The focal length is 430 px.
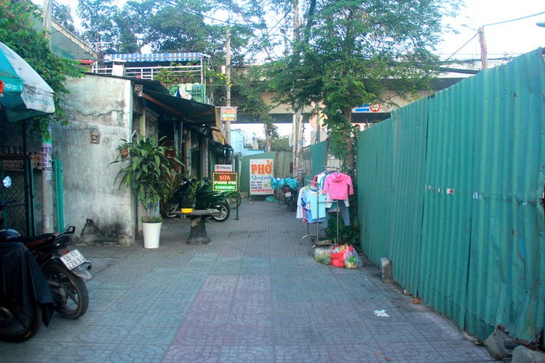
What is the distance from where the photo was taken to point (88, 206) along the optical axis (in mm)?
9206

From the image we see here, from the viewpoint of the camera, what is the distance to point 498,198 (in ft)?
12.1

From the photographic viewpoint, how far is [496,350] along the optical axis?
382 cm

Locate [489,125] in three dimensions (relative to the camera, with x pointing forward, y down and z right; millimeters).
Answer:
(3858, -499, 1931)

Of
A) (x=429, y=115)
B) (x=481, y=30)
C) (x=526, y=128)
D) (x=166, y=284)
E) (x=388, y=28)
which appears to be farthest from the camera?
(x=481, y=30)

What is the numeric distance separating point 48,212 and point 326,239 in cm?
546

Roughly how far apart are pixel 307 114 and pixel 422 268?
6.31 m

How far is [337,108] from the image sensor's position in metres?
8.64

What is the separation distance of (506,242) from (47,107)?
5.48m

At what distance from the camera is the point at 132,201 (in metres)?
9.29

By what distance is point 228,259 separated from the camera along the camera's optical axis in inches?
327

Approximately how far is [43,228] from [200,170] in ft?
40.3

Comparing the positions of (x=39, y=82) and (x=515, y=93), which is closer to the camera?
(x=515, y=93)

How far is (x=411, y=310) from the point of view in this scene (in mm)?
5283

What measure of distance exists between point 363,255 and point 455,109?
456 cm

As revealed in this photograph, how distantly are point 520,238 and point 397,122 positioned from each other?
330 cm

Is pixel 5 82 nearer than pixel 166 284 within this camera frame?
Yes

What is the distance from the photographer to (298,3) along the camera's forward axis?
9.77 meters

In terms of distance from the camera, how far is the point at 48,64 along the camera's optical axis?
734 cm

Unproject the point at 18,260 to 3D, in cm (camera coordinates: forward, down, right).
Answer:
(420, 76, -246)

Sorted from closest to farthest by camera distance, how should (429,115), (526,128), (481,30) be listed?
1. (526,128)
2. (429,115)
3. (481,30)

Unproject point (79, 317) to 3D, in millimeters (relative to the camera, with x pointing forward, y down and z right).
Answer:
(4969, 1556, -2213)

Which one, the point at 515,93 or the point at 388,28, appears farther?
the point at 388,28
